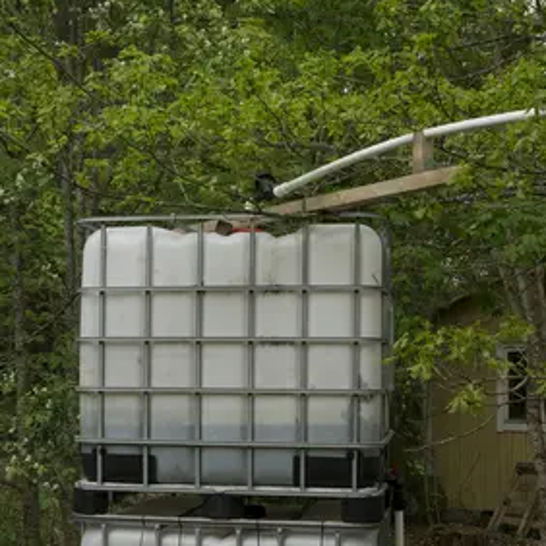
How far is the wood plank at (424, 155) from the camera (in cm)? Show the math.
Edges: (421, 131), (422, 172)
Real size: about 15.7 cm
Size in pixels = sqrt((422 - 421)^2 + (172 - 131)^2) = 41 px
Focal length: about 1080 px
Depth = focal length * real size / size in pixels = 1080 * 15.7 / 41 = 413.6 cm
